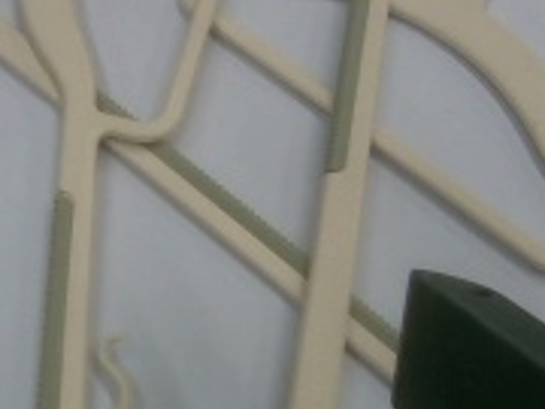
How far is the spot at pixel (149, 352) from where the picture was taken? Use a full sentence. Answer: Seen from the camera, the spot at pixel (149, 352) lies at a depth of 17.2 centimeters.
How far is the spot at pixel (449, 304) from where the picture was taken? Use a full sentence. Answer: Seen from the camera, the spot at pixel (449, 304) lies at a depth of 9.5 centimeters.
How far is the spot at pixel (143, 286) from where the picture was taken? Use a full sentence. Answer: Seen from the camera, the spot at pixel (143, 286) lies at a depth of 18.1 centimeters.
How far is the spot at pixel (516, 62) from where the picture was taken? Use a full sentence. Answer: Seen from the camera, the spot at pixel (516, 62) lies at a depth of 24.4 centimeters.
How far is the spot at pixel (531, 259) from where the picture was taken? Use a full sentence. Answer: Seen from the camera, the spot at pixel (531, 259) lies at a depth of 20.9 centimeters.
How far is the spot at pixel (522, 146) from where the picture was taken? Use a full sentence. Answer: Seen from the camera, the spot at pixel (522, 146) lies at a depth of 23.0 centimeters.
